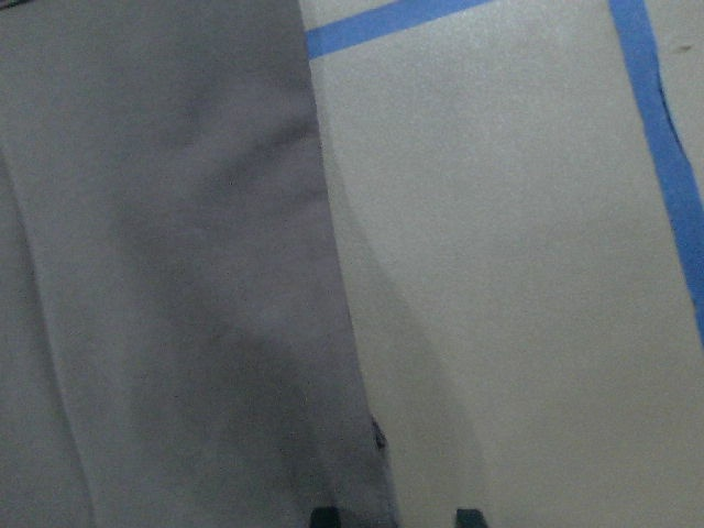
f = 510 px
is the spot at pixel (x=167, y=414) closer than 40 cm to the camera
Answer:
yes
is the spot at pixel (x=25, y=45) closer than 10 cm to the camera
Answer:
no
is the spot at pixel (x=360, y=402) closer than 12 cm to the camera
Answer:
no
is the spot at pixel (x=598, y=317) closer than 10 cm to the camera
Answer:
no
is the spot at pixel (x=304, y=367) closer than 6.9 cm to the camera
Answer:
no
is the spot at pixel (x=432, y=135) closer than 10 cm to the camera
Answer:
no
